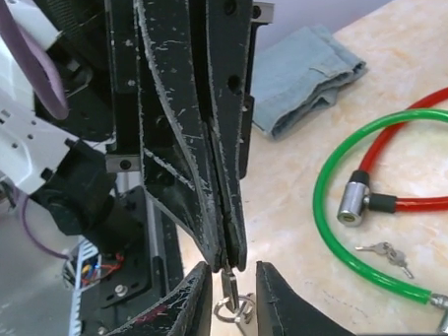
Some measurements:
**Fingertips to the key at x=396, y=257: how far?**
The key at x=396, y=257 is 246 mm away.

